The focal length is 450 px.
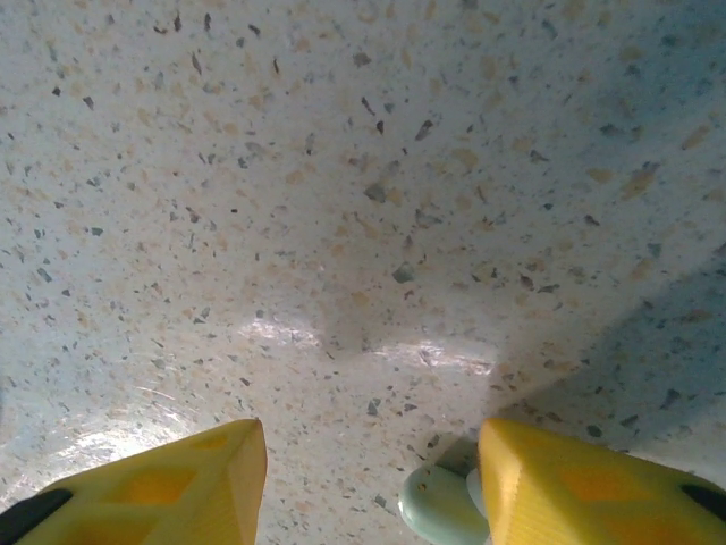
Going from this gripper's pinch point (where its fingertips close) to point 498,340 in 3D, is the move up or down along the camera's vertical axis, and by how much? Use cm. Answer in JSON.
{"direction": "up", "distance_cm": 2.2}

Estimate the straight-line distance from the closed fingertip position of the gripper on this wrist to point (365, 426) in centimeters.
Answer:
1.7

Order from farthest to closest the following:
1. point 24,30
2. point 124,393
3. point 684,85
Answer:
1. point 124,393
2. point 24,30
3. point 684,85

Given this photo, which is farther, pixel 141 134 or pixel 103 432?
pixel 103 432

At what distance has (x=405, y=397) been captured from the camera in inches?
4.01

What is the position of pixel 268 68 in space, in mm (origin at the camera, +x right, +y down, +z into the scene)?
(-17, -38, 80)

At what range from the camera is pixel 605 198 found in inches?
2.84

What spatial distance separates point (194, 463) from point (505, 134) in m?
0.07

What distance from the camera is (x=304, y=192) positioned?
0.289ft

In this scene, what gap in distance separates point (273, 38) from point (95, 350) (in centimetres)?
10.4

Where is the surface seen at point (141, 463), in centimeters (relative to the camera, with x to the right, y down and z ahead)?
(-3.6, 3.0, 7.1)

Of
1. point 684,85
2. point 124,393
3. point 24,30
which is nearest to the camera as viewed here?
point 684,85

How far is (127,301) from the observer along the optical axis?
0.383ft

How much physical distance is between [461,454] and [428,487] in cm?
1.1

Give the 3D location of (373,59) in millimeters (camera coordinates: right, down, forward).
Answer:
(2, -36, 74)

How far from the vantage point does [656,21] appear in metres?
0.06

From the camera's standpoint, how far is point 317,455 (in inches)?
4.70

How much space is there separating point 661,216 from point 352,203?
5.3 cm

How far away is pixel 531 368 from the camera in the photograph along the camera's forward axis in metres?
0.09

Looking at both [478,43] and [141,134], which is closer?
[478,43]

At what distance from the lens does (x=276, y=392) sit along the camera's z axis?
114 millimetres

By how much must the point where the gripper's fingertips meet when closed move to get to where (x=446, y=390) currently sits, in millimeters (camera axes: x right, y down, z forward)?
(17, -10, 4)

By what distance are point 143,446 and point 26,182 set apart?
8.7 cm

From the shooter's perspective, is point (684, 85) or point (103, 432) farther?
point (103, 432)

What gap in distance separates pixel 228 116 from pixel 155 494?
0.07 metres

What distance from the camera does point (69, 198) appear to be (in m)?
0.11

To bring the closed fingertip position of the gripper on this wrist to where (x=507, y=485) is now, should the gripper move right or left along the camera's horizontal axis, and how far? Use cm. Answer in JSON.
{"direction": "right", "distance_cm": 2.3}
